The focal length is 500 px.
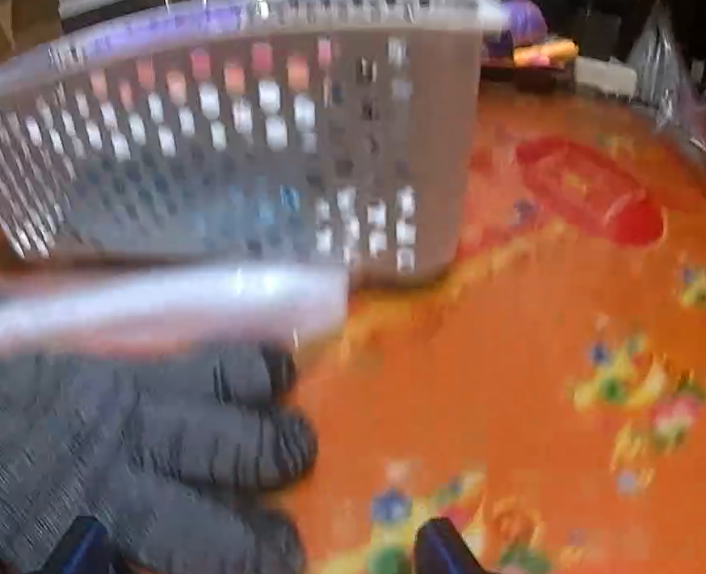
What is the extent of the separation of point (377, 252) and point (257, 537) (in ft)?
0.415

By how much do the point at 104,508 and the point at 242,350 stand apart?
0.074m

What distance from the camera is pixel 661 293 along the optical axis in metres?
0.229

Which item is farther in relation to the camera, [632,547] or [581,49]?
[581,49]

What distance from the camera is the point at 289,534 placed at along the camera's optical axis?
128 millimetres

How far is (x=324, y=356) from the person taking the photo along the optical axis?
0.643ft

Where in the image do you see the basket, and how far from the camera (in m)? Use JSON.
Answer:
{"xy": [219, 143], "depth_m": 0.182}

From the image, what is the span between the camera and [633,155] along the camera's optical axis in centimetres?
38.0

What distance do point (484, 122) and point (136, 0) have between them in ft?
1.531

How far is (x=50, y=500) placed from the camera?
125 mm

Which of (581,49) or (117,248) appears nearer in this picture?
(117,248)

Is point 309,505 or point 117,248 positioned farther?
point 117,248

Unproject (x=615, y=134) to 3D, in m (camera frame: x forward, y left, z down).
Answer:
(0.416, -0.254, -0.156)

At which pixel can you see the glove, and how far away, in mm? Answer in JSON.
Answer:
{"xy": [105, 449], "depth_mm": 142}

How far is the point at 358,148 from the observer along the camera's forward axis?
17.7 cm

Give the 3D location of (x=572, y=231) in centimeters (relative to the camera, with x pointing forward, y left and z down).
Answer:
(27.1, -12.9, -3.7)

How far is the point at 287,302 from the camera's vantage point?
0.194 meters

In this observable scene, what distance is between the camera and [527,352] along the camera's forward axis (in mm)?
197

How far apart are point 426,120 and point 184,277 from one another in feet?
0.411
